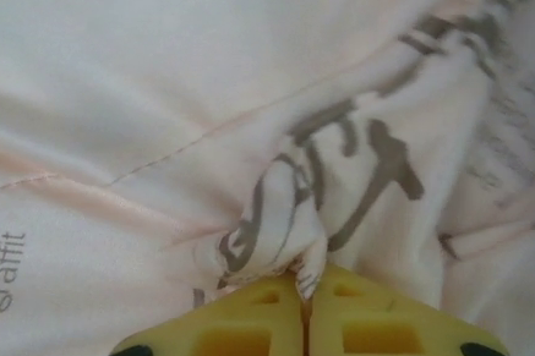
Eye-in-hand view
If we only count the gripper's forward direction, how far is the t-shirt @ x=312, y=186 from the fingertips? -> Approx. 8 mm.
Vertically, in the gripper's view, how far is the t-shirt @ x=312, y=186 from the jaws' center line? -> 20 mm up.
